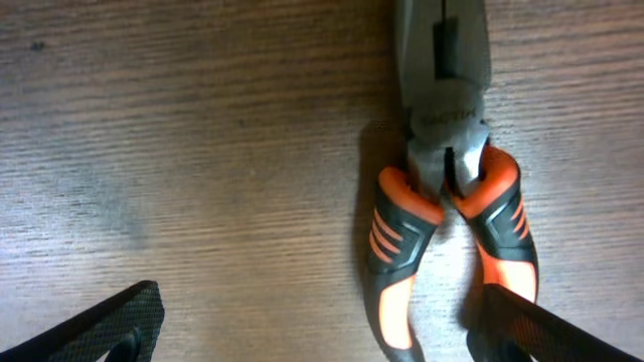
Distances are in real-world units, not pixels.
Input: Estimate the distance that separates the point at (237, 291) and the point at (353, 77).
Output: Between the point at (237, 291) and the point at (353, 77), the distance is 9 centimeters.
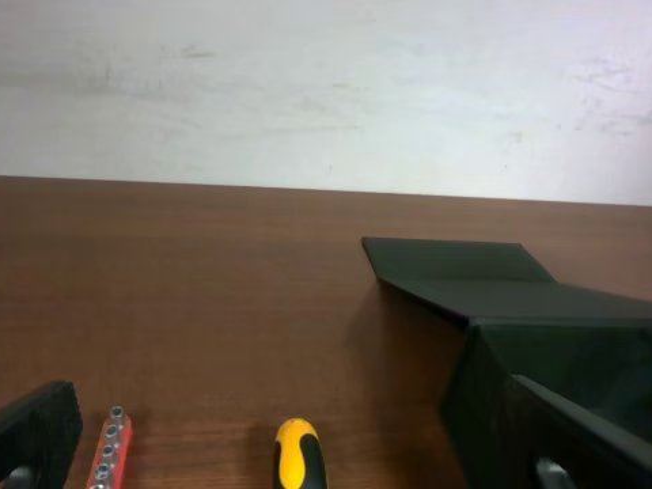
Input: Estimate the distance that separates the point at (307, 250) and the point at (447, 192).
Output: Between the point at (307, 250) and the point at (447, 192), the distance is 30 centimeters.
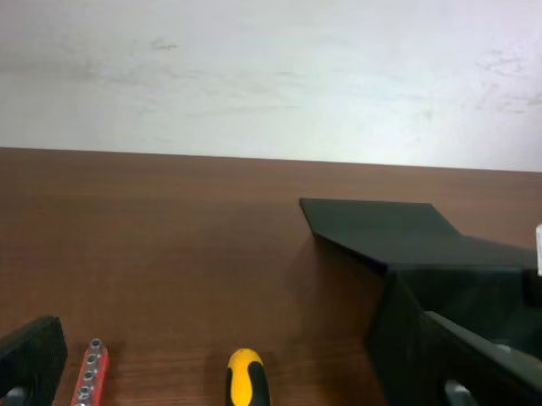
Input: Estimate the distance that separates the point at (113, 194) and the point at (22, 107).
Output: Between the point at (113, 194) and the point at (22, 107), the distance is 22 centimeters.
